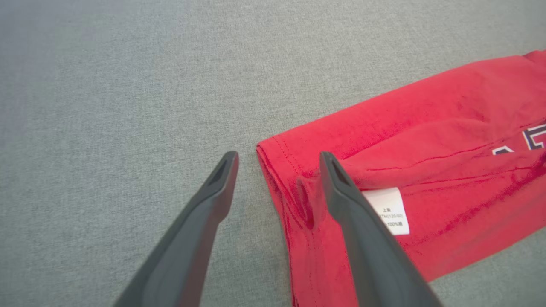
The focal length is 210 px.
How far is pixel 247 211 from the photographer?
149mm

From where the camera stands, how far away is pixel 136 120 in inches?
6.71

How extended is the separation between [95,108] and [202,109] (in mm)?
94

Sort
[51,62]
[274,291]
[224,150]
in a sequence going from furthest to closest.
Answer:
1. [51,62]
2. [224,150]
3. [274,291]

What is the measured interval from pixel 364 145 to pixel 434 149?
0.054 metres

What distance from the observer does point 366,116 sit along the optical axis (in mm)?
166

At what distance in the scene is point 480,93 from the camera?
0.173m

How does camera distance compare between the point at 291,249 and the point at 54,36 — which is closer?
the point at 291,249

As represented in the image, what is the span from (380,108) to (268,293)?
16.0 cm

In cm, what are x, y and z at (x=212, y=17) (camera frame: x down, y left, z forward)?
(-14.0, 6.5, 21.9)

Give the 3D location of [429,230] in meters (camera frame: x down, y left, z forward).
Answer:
(0.060, -0.111, 0.145)

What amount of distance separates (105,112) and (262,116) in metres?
0.135

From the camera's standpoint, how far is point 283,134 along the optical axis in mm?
161

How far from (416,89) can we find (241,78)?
0.500ft

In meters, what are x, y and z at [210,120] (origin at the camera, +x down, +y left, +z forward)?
(-0.022, 0.052, 0.172)

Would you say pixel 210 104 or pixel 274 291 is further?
pixel 210 104

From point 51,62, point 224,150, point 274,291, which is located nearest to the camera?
point 274,291

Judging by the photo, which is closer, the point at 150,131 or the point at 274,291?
the point at 274,291

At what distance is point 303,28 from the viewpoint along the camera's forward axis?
216 millimetres

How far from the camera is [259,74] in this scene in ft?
0.625

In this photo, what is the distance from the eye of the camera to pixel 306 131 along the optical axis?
0.160m

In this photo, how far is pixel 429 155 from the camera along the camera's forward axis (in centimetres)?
15.5

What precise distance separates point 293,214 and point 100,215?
0.453ft
